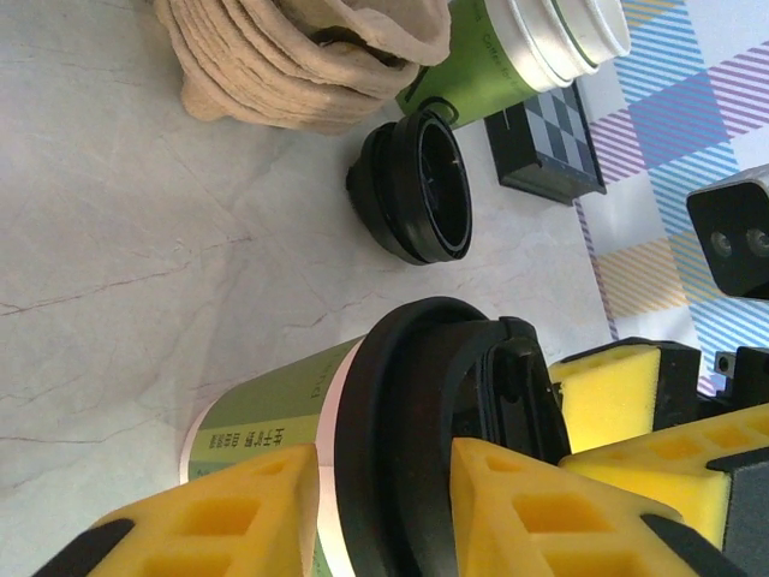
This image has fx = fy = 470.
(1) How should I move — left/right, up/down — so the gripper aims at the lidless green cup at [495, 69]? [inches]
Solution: 2.7 in to the right, then 2.7 in up
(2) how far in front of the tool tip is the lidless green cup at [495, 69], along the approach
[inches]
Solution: 9.3 in
